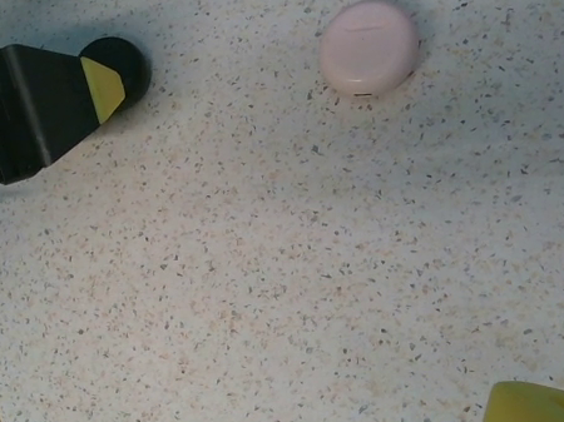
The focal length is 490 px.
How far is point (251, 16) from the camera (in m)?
0.30
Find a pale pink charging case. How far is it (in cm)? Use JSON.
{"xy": [369, 45], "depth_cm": 24.1}
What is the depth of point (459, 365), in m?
0.22
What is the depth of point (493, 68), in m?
0.23
